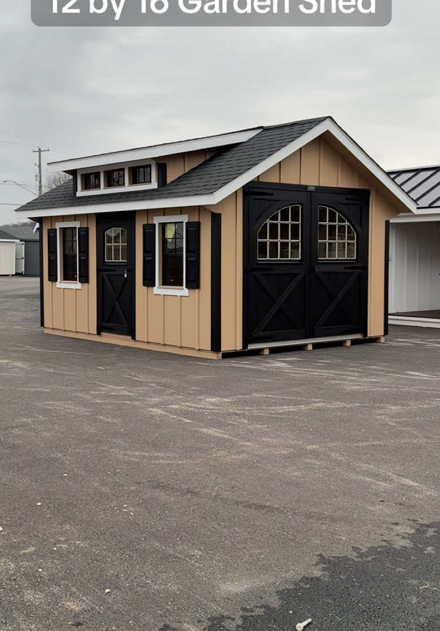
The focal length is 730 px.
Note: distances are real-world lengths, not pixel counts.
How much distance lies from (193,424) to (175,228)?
5744 millimetres

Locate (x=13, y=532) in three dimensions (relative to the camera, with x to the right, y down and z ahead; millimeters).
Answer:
(-1227, 1289, 4385)

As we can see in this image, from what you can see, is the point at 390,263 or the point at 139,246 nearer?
the point at 139,246

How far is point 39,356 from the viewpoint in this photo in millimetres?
12194

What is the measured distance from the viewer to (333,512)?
4774mm

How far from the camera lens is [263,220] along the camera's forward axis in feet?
39.5

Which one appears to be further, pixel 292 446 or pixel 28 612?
pixel 292 446

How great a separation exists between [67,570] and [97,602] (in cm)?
41

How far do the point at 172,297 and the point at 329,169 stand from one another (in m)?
3.66

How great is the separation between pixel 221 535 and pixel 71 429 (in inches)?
117

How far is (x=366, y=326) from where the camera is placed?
13857mm

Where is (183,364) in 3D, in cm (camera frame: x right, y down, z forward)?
(-56, 74, 1125)

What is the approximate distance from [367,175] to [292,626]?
36.9ft

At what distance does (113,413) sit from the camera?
770cm

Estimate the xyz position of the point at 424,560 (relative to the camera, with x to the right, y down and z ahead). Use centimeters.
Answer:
(111, 133, 403)

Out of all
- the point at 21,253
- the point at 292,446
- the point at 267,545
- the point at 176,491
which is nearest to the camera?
the point at 267,545

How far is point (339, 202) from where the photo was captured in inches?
518

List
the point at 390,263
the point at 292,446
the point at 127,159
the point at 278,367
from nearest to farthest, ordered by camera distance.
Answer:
the point at 292,446 < the point at 278,367 < the point at 127,159 < the point at 390,263

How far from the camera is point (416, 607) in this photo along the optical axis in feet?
11.5

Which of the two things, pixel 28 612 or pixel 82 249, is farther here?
pixel 82 249

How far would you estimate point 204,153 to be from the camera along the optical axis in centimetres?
1300

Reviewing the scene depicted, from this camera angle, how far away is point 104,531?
4.40m

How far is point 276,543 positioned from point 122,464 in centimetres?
190
